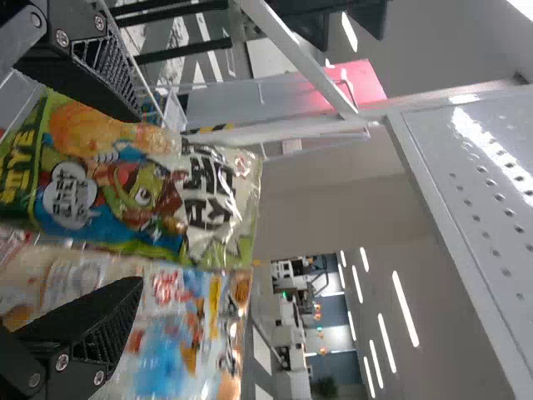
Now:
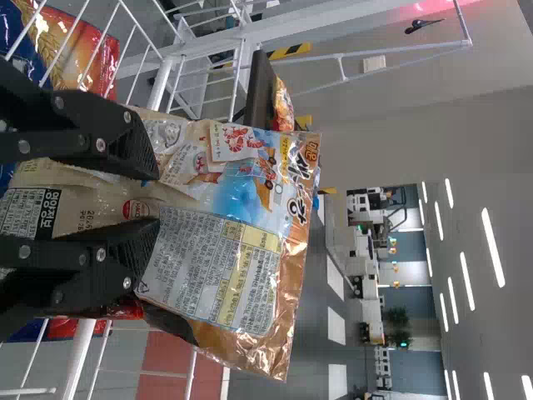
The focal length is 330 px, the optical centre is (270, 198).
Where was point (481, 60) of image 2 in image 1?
[379, 148]
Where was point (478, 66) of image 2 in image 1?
[377, 153]
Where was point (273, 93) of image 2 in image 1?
hidden
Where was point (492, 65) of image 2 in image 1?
[387, 153]
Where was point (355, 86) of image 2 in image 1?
[277, 164]
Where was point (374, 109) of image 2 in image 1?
[293, 186]
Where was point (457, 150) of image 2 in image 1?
[367, 222]
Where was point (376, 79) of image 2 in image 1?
[294, 159]
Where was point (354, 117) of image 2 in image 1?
[275, 193]
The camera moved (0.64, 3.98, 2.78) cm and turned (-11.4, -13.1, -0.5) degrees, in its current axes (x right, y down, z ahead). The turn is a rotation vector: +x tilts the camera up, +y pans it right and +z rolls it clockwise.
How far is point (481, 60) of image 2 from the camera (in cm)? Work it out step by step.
Same point in image 1: (379, 148)
Lens distortion: small
Without the rotation = (379, 148) rotated by (11.4, 13.1, 0.5) degrees = (482, 69)
Shift in y = 69 − 60 = 9 px, too small to triangulate
Depth ≈ 153.7 cm
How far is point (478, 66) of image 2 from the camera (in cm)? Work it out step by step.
Same point in image 1: (377, 153)
Lens distortion: small
Without the rotation = (377, 153) rotated by (11.4, 13.1, 0.5) degrees = (478, 75)
Shift in y = 75 − 66 = 9 px, too small to triangulate
Depth ≈ 153.4 cm
